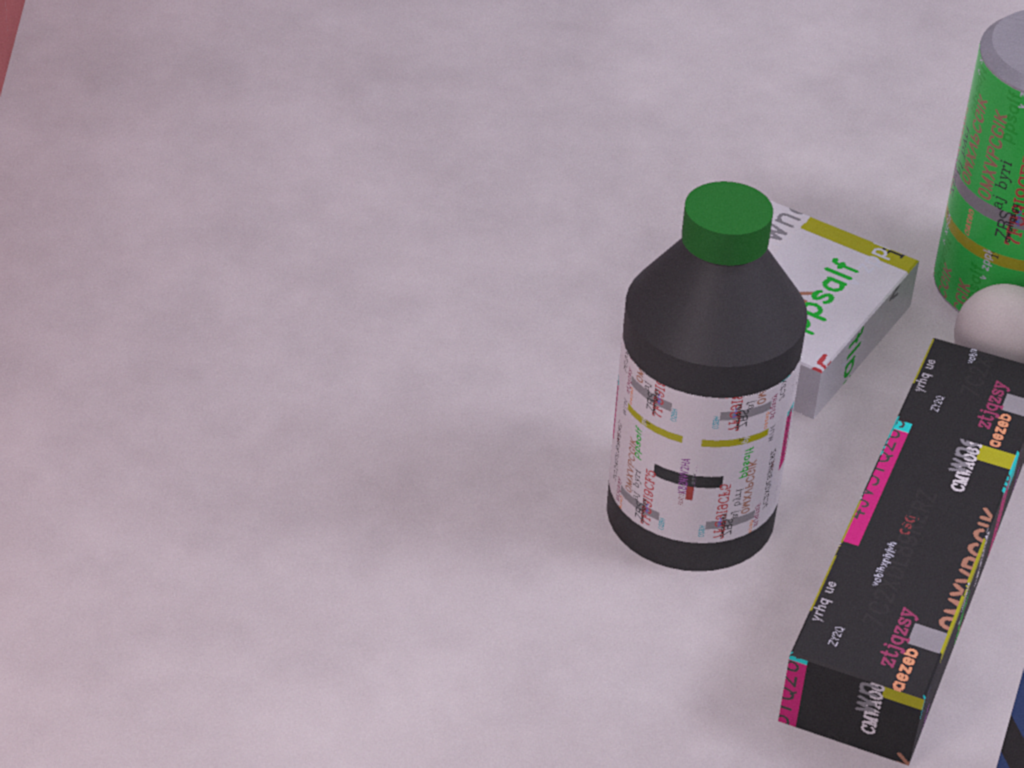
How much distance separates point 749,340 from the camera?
782mm

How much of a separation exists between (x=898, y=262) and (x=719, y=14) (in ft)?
0.772

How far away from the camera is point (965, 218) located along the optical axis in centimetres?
93.6

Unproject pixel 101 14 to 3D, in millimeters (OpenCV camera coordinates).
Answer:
(-198, -178, 1114)

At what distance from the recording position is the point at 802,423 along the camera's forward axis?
911 mm

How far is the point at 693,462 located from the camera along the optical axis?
812mm

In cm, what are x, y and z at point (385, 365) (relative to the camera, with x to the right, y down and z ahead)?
(-5.1, -0.7, 92.7)

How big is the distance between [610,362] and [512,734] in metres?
0.200

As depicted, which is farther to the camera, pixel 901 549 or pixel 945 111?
pixel 945 111

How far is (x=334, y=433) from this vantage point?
2.939 feet

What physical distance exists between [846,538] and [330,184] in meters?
0.318

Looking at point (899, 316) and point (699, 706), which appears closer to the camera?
point (699, 706)

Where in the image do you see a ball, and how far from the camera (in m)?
(993, 322), 0.909 m

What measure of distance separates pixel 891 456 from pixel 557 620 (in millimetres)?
137

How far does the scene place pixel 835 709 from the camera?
0.778 meters

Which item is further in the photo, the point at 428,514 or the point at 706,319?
the point at 428,514

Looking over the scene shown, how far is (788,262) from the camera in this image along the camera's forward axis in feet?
3.107

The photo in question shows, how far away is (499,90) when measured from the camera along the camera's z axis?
1.079 meters
